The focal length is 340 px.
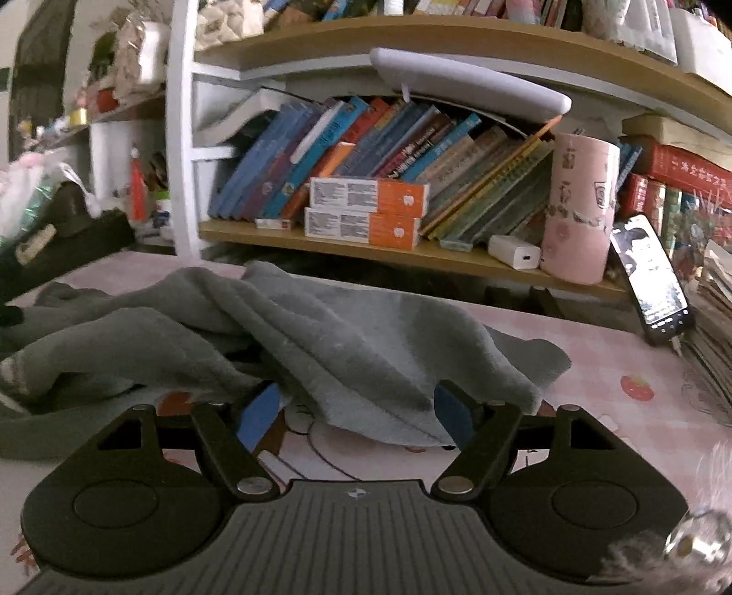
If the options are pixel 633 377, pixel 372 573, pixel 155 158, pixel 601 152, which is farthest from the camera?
pixel 155 158

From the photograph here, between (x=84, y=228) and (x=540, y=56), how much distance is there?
774mm

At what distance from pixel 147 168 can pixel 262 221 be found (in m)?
0.571

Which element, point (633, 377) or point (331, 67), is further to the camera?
point (331, 67)

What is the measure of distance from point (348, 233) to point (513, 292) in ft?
1.126

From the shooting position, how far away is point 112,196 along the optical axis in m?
0.672

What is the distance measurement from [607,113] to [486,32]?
0.922 ft

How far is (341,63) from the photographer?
41.9 centimetres

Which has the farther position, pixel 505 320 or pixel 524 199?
pixel 524 199

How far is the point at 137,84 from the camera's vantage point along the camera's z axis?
0.394 m

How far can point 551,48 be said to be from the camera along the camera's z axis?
258mm

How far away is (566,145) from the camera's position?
0.281 metres

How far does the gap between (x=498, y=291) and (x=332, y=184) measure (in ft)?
1.181

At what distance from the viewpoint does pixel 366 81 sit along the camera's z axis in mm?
501

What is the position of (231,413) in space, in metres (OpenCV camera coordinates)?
(-0.035, 0.031, 0.089)

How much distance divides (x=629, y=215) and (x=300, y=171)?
1.506 feet

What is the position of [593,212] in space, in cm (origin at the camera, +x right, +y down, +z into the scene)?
(24.8, -9.6, 28.3)

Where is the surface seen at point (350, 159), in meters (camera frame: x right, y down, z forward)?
(-0.006, -0.196, 0.432)

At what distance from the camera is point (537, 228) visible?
378 mm

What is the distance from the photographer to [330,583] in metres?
0.034

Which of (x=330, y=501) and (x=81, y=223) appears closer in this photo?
(x=330, y=501)

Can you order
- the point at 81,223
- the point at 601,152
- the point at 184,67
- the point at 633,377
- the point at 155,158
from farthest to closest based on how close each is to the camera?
the point at 155,158
the point at 81,223
the point at 184,67
the point at 601,152
the point at 633,377

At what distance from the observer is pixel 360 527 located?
45mm
